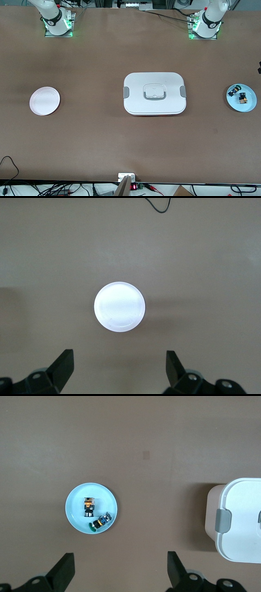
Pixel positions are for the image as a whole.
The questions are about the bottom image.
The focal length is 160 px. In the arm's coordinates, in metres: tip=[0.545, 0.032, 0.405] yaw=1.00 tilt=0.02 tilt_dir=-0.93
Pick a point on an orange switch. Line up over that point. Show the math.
Orange switch: pixel (88, 507)
Where the gripper would land: (129, 500)
Offset right in the picture ≈ -0.139 m
Offset up in the picture ≈ -0.015 m
Picture right, in the arm's axes = (cos(yaw), sin(yaw)) = (cos(1.00), sin(1.00)) = (0.540, 0.841)
Picture up, in the arm's axes = (-sin(yaw), cos(yaw)) = (-0.841, 0.540)
Move = offset right * picture right + offset up * picture up = -0.139 * (0.540, 0.841) + (-0.015) * (-0.841, 0.540) = (-0.062, -0.125) m
Goal = tip + move = (0.545, 0.032) + (-0.062, -0.125) = (0.483, -0.093) m
Distance to move = sqrt((-0.062)^2 + (-0.125)^2) = 0.140 m
Lined up before moving (within 0.02 m)? 0.140 >= 0.02, so no
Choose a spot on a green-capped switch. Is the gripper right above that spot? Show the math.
Green-capped switch: pixel (99, 522)
Where the gripper would land: (129, 500)
Offset right in the picture ≈ -0.105 m
Offset up in the picture ≈ -0.068 m
Picture right, in the arm's axes = (cos(yaw), sin(yaw)) = (cos(1.00), sin(1.00)) = (0.540, 0.841)
Picture up, in the arm's axes = (-sin(yaw), cos(yaw)) = (-0.841, 0.540)
Move = offset right * picture right + offset up * picture up = -0.105 * (0.540, 0.841) + (-0.068) * (-0.841, 0.540) = (0.000, -0.125) m
Goal = tip + move = (0.545, 0.032) + (0.000, -0.125) = (0.545, -0.093) m
Distance to move = sqrt(0.000^2 + (-0.125)^2) = 0.125 m
Lined up (within 0.02 m)? 0.125 >= 0.02, so no
